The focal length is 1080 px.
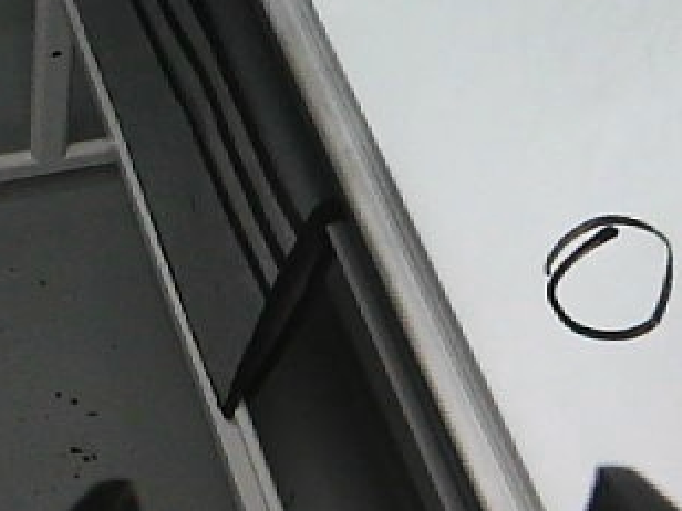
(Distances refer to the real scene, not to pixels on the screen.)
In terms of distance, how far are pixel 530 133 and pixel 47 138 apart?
0.918 meters

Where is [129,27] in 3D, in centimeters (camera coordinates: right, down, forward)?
(-14.2, -15.4, 73.9)

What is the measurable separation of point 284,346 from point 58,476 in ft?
1.933

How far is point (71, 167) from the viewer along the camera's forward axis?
49.29 inches

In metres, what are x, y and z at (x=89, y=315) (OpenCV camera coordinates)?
(-0.286, 0.068, 1.249)

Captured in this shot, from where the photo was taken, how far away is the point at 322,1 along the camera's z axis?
43.1 centimetres

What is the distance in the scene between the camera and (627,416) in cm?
33.9

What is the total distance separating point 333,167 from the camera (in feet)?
1.374

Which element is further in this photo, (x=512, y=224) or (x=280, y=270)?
(x=280, y=270)

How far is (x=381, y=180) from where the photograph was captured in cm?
40.5

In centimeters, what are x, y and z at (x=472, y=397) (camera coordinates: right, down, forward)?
(4.6, 4.9, 37.3)

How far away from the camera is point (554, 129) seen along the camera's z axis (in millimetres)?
362

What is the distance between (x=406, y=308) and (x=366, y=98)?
0.084 meters

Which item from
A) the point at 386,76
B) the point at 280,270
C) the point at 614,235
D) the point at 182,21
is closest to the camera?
the point at 614,235

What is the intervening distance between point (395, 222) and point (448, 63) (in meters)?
0.061

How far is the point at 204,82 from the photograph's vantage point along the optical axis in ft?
2.050

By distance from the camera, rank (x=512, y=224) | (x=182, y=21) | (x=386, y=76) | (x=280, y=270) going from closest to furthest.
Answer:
(x=512, y=224) → (x=386, y=76) → (x=280, y=270) → (x=182, y=21)

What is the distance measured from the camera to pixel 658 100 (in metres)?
0.339

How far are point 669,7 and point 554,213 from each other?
7.4 centimetres

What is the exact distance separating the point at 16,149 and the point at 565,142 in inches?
42.02

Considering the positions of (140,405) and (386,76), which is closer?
(386,76)

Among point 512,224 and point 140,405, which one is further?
point 140,405

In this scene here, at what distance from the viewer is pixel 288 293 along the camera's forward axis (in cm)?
60.3
